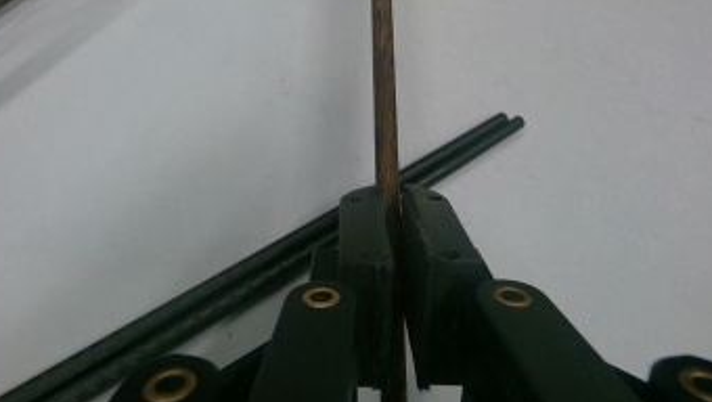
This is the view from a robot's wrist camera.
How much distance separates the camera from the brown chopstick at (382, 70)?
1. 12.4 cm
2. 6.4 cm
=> 1. 12.4 cm
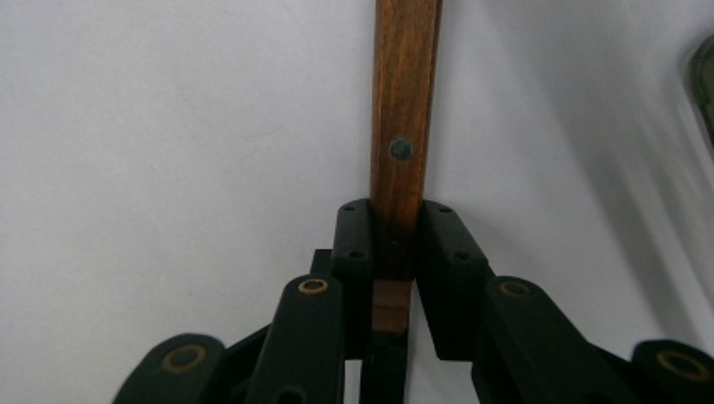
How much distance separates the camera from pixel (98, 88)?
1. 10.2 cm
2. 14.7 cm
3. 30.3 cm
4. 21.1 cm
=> 1. 10.2 cm
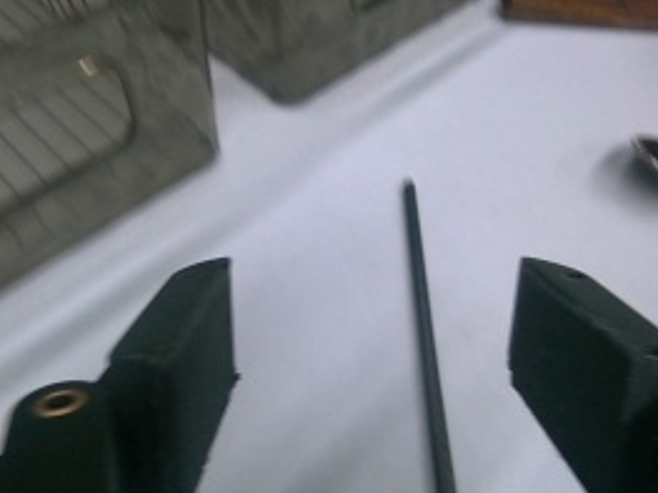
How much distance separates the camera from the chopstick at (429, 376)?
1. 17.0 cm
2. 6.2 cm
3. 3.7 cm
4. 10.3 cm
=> 1. 17.0 cm
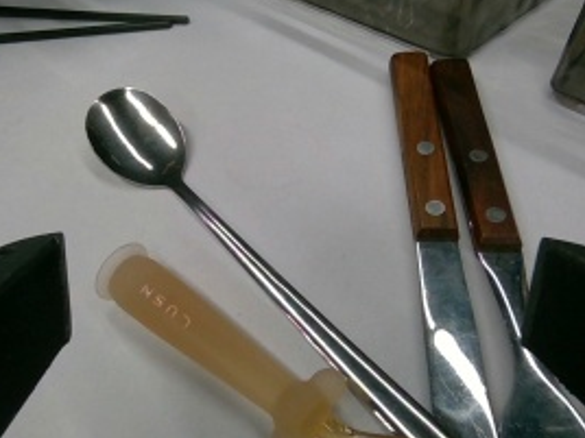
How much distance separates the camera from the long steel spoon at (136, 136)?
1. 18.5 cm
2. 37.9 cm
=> 1. 18.5 cm
